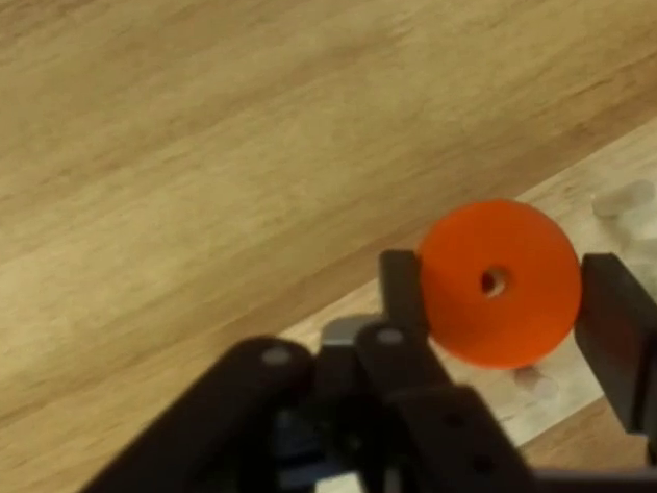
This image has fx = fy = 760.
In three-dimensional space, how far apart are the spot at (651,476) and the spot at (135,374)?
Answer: 14.1 centimeters
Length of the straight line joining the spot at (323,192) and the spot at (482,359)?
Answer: 6.7 centimeters
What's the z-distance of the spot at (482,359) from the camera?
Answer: 16.3 centimeters
